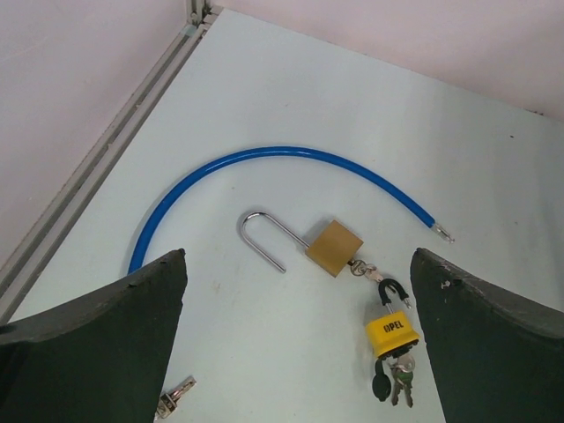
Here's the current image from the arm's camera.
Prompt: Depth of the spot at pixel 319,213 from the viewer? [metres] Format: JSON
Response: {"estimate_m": 0.469}

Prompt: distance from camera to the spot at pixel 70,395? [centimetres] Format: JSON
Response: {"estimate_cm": 7.7}

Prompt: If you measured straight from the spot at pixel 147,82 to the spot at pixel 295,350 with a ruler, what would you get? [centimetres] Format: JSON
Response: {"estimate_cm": 44.5}

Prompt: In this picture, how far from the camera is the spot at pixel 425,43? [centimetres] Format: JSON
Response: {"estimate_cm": 59.9}

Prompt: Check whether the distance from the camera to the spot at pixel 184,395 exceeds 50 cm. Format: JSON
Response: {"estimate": false}

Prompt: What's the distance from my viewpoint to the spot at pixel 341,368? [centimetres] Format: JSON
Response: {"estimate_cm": 38.3}

